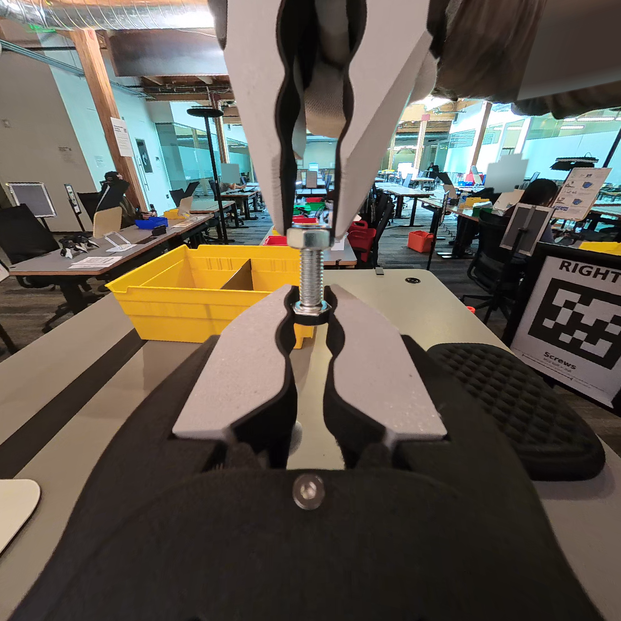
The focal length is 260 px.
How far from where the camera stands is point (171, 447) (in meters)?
0.060

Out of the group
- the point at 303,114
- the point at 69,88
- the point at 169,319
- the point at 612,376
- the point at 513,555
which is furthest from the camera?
the point at 69,88

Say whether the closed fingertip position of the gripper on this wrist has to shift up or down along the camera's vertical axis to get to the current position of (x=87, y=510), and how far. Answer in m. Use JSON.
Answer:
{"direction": "down", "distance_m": 0.049}

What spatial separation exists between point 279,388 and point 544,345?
790mm

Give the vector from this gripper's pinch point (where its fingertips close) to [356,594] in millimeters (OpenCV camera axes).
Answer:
(6, 52, -105)

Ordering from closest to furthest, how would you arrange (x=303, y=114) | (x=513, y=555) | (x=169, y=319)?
(x=513, y=555) < (x=303, y=114) < (x=169, y=319)

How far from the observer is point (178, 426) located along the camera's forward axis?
0.064 m

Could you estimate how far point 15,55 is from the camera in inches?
169.66

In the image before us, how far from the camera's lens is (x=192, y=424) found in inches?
2.54

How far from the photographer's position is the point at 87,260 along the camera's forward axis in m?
2.059

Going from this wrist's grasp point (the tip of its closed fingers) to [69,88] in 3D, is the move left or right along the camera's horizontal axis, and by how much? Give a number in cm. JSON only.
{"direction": "left", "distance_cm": 444.3}

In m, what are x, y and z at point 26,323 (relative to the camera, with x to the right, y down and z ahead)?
(-2.872, 0.129, 2.630)

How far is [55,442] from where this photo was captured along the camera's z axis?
0.270 m

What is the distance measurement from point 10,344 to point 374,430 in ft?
6.200

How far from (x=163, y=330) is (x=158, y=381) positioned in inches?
3.68

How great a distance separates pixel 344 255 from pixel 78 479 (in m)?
1.826

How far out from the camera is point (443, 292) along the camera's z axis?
56.7cm

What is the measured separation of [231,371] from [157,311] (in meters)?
0.365

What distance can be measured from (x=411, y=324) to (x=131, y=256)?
7.997ft

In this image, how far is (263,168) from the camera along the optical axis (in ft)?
0.303

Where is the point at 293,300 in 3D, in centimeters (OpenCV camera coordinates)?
(-0.8, -0.4, 12.3)

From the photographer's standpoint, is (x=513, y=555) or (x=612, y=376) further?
(x=612, y=376)

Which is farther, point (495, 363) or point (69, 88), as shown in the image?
point (69, 88)

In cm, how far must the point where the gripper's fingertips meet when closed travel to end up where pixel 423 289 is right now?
50.3

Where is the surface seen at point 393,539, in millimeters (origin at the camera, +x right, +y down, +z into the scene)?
(14, 38, 43)

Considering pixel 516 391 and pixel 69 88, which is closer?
pixel 516 391

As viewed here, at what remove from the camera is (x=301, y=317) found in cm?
10.5
